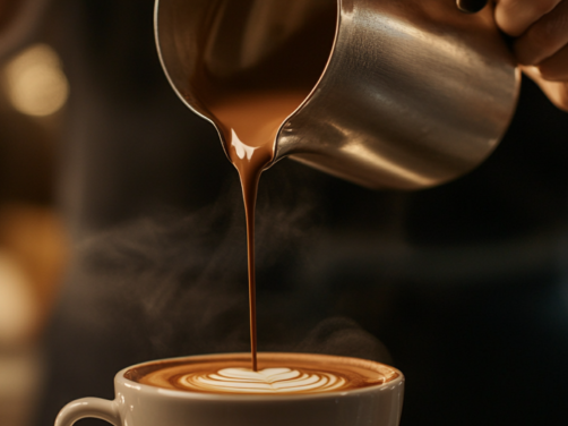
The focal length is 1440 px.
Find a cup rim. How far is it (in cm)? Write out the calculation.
Location: (252, 397)
Edge pixels: (113, 383), (403, 381)
Apparent size = sqrt((403 - 113)**2 + (383 - 381)**2) = 290 px
Real size ~ 9.9 cm
Depth = focal length * real size / apparent size = 1440 * 9.9 / 290 = 49.2 cm
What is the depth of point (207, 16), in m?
0.547
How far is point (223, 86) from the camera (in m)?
0.551
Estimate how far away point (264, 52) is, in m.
0.549
